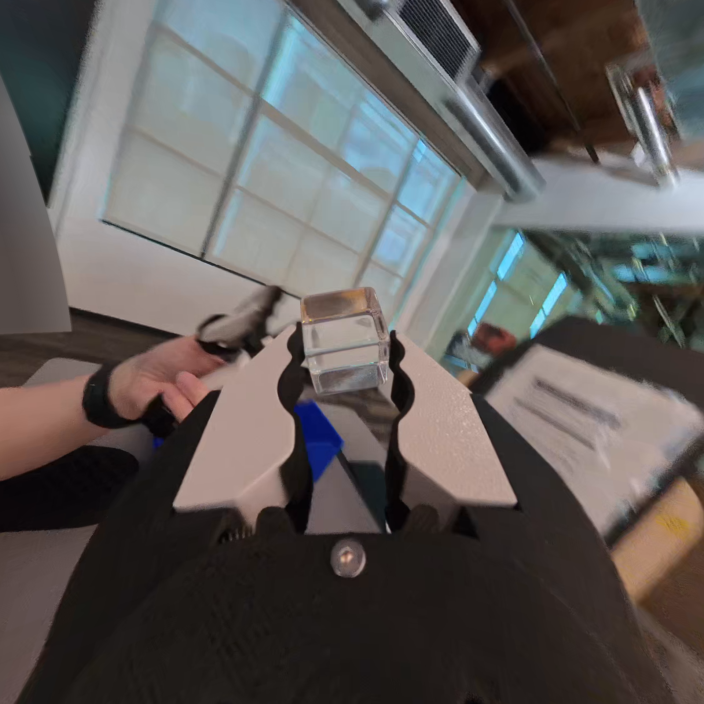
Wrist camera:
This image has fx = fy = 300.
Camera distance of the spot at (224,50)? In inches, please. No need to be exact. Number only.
86

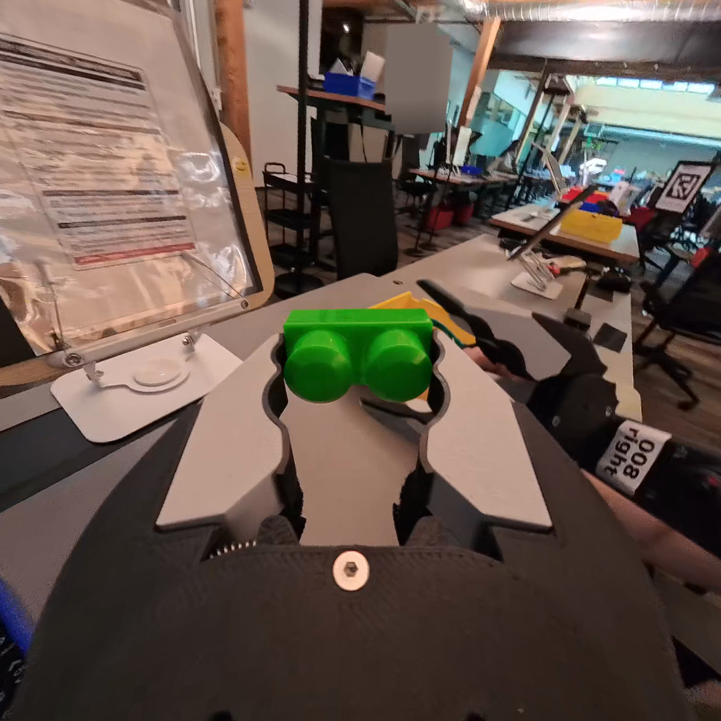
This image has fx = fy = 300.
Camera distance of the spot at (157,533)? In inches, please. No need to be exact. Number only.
2

